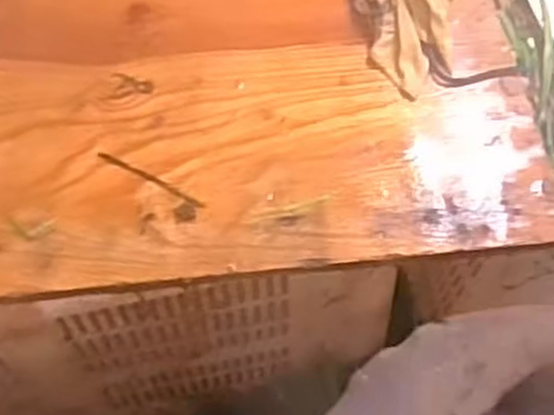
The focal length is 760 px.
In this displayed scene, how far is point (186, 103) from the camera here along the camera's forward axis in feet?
1.94

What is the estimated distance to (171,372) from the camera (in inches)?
27.88

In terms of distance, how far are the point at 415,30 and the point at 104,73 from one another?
25.3 centimetres

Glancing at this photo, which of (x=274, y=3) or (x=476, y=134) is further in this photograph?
(x=274, y=3)

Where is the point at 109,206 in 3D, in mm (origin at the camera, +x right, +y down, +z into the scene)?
(-120, -1, 547)

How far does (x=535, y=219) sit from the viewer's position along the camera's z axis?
54.7 cm

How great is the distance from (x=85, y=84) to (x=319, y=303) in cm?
26.6

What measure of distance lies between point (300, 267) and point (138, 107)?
18.0 centimetres

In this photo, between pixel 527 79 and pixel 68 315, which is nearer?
pixel 68 315

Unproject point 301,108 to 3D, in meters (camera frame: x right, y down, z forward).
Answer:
(0.019, -0.078, 0.590)

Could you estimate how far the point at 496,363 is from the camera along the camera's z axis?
251 millimetres

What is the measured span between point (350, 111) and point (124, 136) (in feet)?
0.57

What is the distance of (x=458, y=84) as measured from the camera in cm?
60.0

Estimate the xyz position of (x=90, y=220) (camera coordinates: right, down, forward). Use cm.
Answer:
(-13.3, 0.9, 54.3)

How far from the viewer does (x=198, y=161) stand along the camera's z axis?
1.862 feet

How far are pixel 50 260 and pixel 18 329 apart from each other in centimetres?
6.4

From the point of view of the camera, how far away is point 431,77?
0.60 metres

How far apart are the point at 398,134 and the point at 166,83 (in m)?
0.19

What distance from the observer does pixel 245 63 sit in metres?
0.61

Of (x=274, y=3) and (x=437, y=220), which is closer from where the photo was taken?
(x=437, y=220)

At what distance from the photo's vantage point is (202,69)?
607 millimetres
